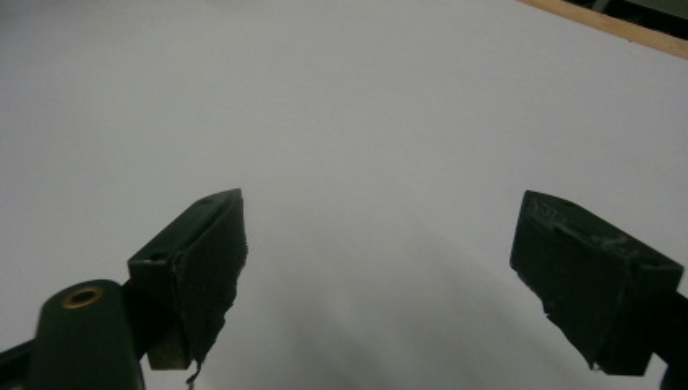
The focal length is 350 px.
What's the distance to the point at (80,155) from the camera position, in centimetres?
21.1 centimetres
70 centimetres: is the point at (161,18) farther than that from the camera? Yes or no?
no
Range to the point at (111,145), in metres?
0.217 metres
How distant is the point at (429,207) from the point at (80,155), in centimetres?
20.9 centimetres
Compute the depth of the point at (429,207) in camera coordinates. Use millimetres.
194 millimetres
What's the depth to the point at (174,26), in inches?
12.2 inches
